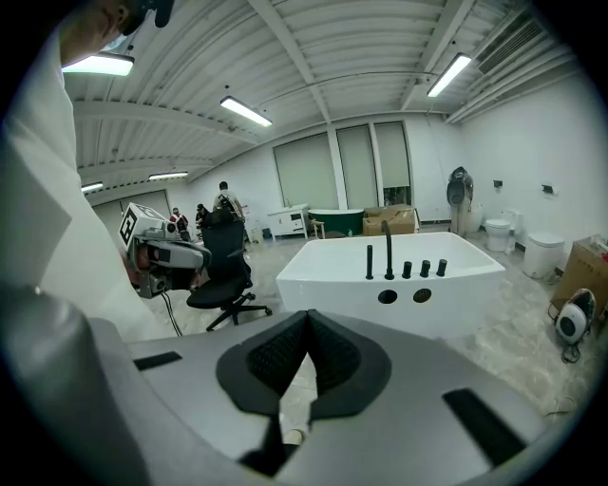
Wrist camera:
Need the closer of the point at (x=419, y=259) and the bathtub @ (x=399, y=286) to the camera. -> the bathtub @ (x=399, y=286)
Quick one: depth of the point at (x=413, y=182) in feet? No need to be exact. -> 9 feet
How far is the point at (x=216, y=174) from me, looking through this camera in feet? No need to be exact. -> 13 feet
What's the distance to the point at (x=435, y=222) from the camera position in feet? No need to be exact. -> 9 feet
